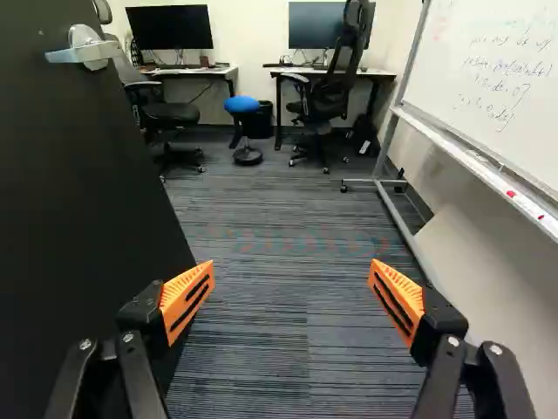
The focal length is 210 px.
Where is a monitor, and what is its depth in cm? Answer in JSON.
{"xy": [159, 26], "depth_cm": 204.1}
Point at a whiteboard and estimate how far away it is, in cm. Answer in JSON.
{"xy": [483, 78], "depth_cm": 74.9}
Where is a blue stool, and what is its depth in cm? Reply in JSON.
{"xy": [241, 106], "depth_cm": 179.0}
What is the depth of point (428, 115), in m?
1.077
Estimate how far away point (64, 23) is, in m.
0.366
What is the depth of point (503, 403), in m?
0.074
